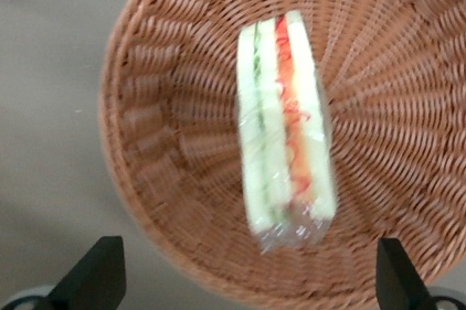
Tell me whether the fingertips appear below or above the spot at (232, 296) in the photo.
above
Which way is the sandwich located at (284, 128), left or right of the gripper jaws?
right
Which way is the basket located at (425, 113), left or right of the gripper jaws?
right
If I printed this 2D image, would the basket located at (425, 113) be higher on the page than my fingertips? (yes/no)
yes
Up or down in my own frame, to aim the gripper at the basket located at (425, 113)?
up
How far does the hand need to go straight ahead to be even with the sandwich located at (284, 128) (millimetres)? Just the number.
92
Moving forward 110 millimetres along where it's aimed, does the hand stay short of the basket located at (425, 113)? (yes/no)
yes
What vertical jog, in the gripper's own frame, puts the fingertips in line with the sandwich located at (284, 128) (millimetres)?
up by 25
